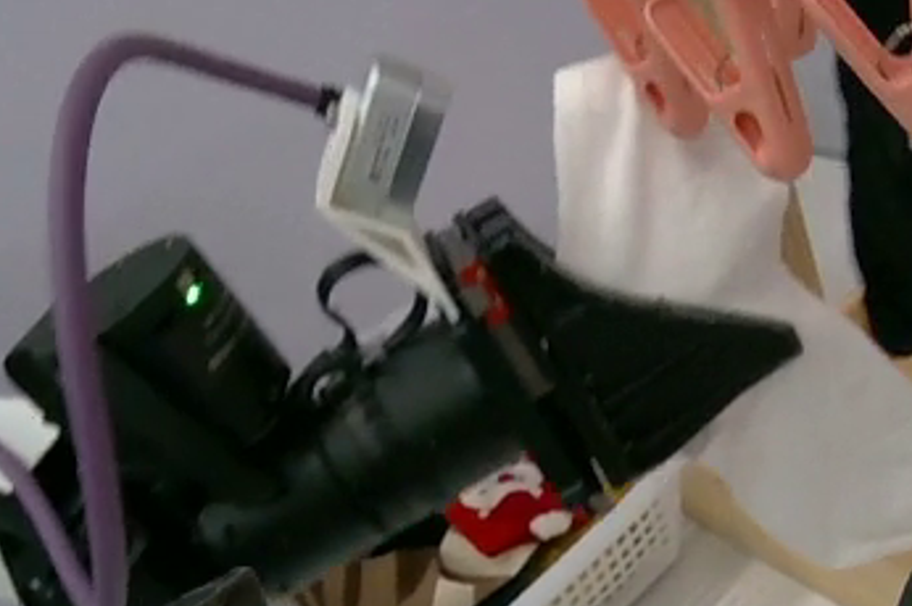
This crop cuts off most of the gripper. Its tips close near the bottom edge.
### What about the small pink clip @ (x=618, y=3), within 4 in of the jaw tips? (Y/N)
N.

